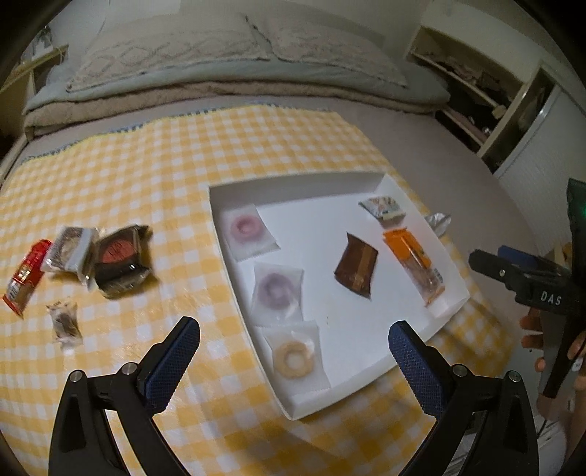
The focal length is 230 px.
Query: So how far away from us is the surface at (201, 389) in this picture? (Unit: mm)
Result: 187 mm
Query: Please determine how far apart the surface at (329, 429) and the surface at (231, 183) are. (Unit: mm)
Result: 303 mm
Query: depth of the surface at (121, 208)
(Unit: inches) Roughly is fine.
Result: 11 in
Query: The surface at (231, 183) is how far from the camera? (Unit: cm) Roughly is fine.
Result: 27 cm
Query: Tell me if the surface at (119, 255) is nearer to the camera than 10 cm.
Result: nope
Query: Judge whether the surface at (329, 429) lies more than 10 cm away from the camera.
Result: yep
